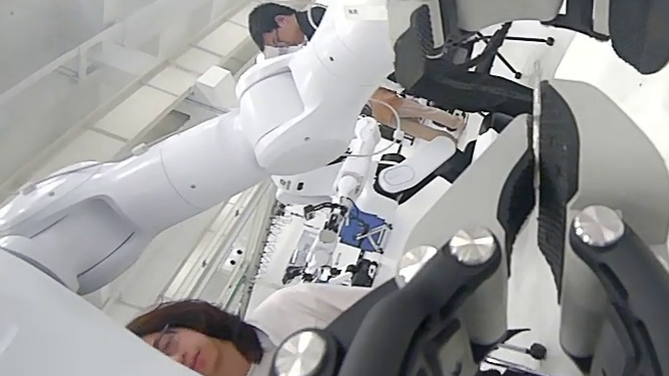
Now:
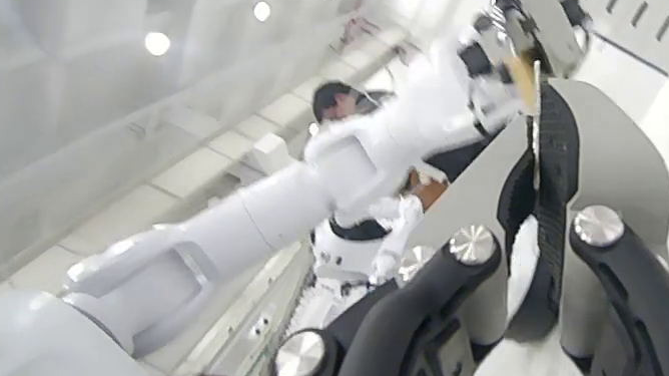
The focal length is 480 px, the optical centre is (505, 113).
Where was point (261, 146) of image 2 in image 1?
[207, 80]
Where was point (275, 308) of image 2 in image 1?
[247, 238]
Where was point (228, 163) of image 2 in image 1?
[174, 101]
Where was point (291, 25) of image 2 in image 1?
out of view
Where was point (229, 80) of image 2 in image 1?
[161, 13]
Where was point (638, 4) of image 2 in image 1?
out of view
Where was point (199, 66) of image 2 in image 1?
out of view
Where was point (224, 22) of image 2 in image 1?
out of view
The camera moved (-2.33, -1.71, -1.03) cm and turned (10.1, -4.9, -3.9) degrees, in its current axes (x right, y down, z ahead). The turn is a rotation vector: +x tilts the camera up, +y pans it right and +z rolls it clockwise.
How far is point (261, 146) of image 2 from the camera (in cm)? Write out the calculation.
In image 1: (207, 80)
Lens distortion: too large to triangulate
Depth ≈ 489.6 cm
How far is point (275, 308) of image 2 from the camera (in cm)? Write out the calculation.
In image 1: (247, 238)
Lens distortion: too large to triangulate
Depth ≈ 497.6 cm
